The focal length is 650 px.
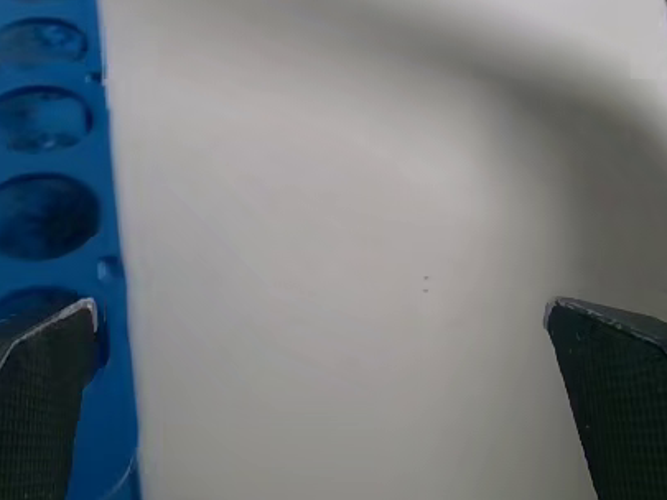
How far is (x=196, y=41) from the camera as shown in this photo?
0.907ft

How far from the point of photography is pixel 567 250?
0.239m

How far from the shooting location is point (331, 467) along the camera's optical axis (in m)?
0.163

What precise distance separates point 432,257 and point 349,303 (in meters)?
0.038

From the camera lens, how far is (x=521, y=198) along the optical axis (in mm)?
253

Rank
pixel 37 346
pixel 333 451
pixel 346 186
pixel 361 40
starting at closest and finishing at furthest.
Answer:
pixel 37 346
pixel 333 451
pixel 346 186
pixel 361 40

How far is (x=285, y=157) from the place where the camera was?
0.781 ft

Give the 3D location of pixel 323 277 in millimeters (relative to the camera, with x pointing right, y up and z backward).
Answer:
(-3, -9, -204)

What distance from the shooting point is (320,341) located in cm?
18.8

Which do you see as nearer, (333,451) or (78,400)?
(78,400)

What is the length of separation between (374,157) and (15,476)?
0.652 feet

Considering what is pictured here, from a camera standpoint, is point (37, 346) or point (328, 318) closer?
point (37, 346)

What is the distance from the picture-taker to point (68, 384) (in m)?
0.084

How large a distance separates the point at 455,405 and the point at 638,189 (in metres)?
0.144

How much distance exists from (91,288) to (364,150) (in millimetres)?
142

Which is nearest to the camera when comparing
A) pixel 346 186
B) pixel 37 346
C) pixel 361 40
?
pixel 37 346

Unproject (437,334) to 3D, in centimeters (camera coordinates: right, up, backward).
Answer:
(3.1, -2.6, -19.9)

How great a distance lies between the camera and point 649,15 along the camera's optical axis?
0.398 m

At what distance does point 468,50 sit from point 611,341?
259 mm

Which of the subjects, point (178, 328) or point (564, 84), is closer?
point (178, 328)

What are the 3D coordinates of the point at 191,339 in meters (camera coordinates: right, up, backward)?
(-0.039, -0.025, -0.178)

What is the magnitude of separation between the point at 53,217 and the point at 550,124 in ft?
0.718

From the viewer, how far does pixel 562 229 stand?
9.70 inches
